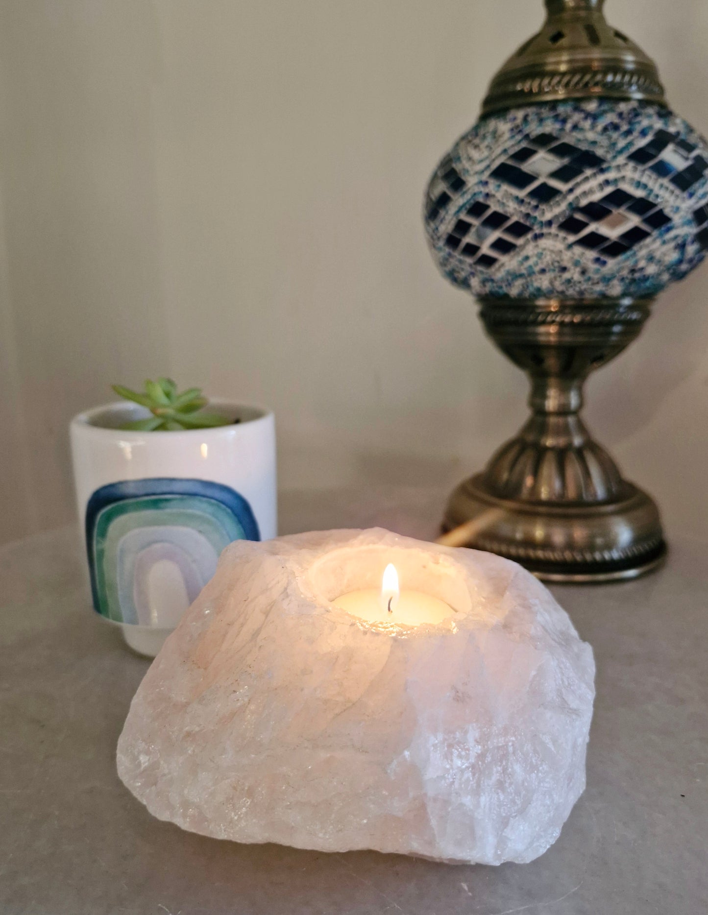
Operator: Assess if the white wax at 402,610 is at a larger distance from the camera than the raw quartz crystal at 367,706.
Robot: yes
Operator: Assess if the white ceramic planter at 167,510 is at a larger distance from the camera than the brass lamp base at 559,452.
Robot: no
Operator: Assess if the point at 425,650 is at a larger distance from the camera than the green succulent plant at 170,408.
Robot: no
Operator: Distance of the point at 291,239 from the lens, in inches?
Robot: ~22.8 inches
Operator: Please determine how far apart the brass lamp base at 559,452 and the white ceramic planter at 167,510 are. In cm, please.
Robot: ~16.6 centimeters
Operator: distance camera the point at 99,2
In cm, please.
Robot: ~57.6 centimeters
